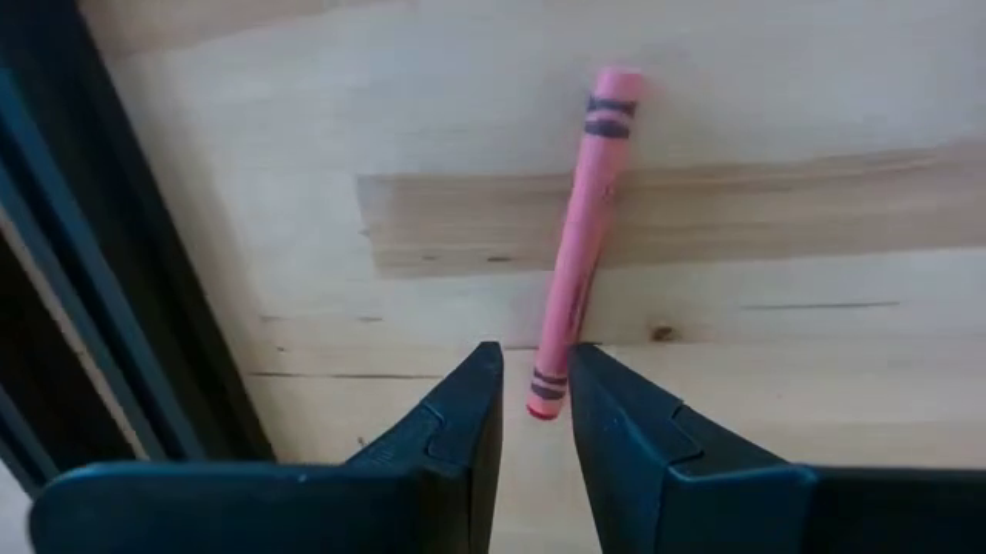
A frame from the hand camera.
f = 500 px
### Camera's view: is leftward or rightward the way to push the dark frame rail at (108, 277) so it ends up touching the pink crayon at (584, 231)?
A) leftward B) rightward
B

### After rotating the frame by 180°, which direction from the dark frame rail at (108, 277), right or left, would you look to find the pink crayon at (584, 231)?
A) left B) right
A

